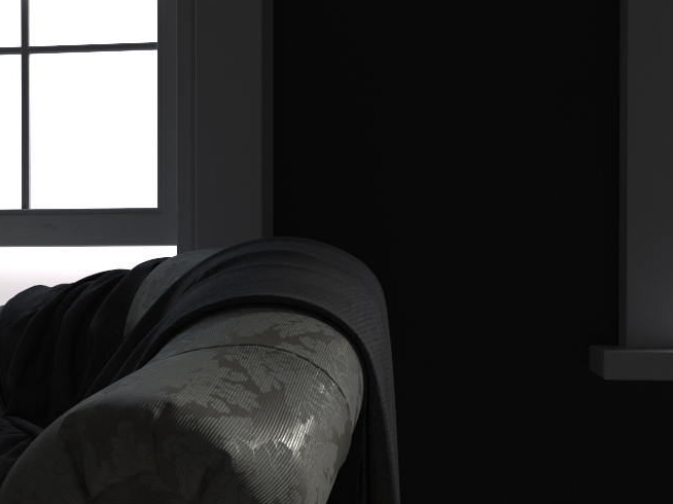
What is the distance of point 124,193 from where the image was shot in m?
2.59

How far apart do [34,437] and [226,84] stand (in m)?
1.17

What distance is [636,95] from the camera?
2.27 m

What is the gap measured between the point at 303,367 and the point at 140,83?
1.77 m

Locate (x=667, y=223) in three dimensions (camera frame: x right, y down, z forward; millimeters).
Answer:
(822, -70, 2244)

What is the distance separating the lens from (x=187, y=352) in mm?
1051

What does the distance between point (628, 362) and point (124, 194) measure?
4.68 ft

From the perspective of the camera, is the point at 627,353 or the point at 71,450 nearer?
the point at 71,450

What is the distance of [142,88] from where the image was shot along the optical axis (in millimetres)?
2595

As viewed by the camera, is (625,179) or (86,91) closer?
(625,179)

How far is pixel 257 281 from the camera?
4.12ft

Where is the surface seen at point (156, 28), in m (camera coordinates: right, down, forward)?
(-0.49, -0.61, 2.58)

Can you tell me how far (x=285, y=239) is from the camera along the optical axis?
152cm

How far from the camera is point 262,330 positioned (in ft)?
3.56

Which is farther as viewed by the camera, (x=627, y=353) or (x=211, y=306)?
(x=627, y=353)

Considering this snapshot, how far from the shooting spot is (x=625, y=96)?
2314 millimetres

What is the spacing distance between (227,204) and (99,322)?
2.42ft

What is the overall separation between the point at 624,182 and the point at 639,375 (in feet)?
1.70

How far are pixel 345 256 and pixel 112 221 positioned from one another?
4.05 ft

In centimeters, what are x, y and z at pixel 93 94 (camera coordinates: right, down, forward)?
(-68, -44, 262)

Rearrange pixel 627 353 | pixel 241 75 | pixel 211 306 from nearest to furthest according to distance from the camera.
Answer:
1. pixel 211 306
2. pixel 627 353
3. pixel 241 75

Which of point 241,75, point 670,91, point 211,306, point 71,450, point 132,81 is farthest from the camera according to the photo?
point 132,81

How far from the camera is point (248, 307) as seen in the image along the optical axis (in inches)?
46.3
